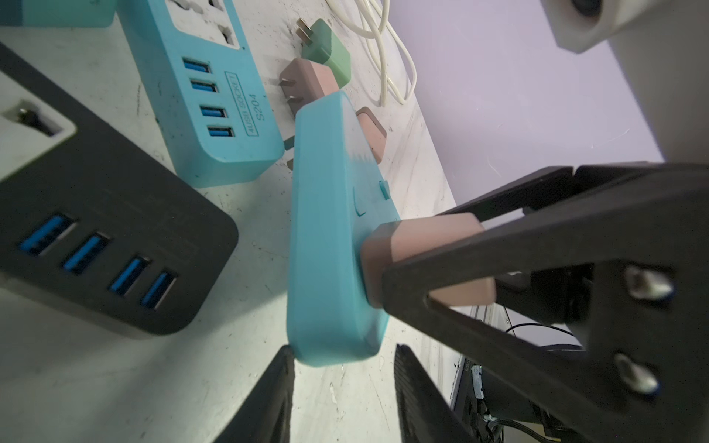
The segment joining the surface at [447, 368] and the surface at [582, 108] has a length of 0.482m.
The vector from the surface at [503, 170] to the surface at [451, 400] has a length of 0.429m.
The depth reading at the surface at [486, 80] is 0.495m.
